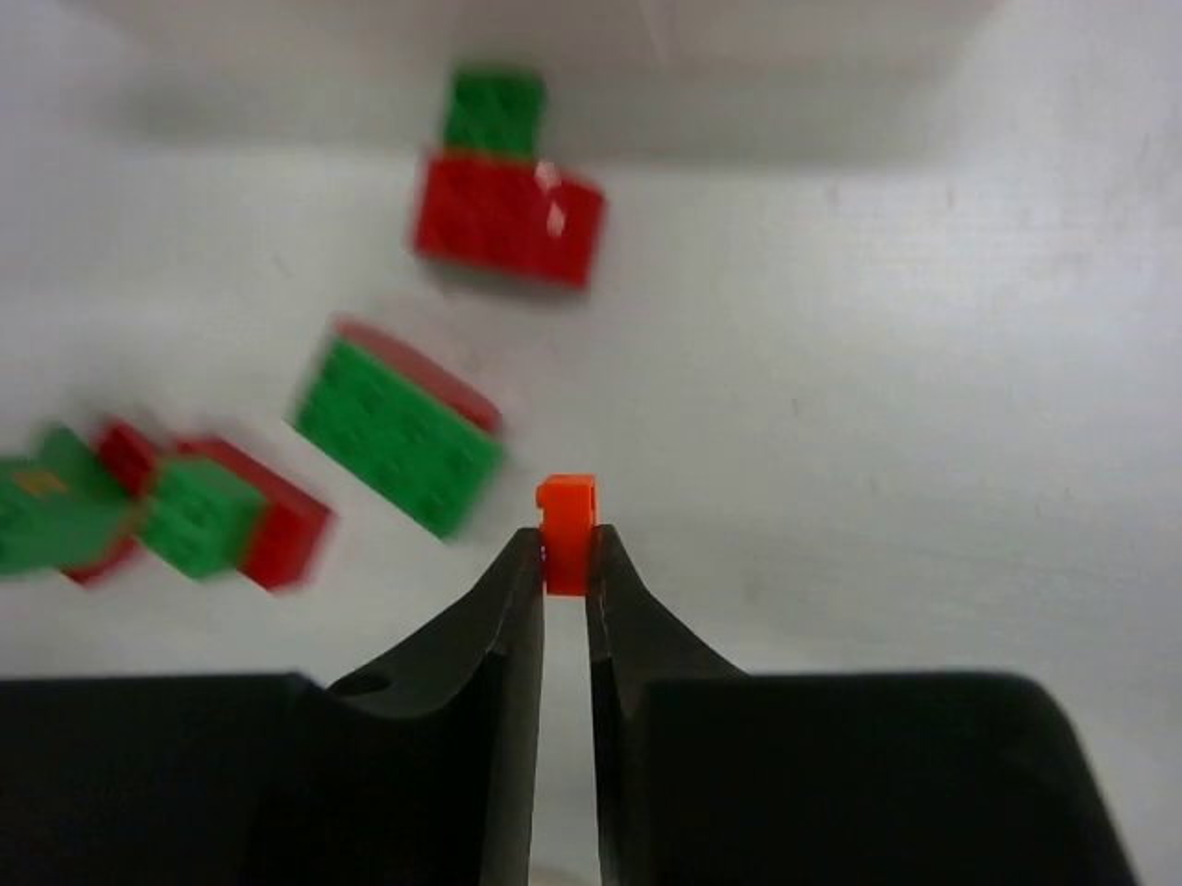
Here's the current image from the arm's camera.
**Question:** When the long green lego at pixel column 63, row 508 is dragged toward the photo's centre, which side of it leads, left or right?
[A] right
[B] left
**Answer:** [A] right

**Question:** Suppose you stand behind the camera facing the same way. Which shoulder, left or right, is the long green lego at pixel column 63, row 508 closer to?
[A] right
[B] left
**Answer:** [B] left

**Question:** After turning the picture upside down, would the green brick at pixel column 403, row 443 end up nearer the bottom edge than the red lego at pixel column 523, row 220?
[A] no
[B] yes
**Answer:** [A] no

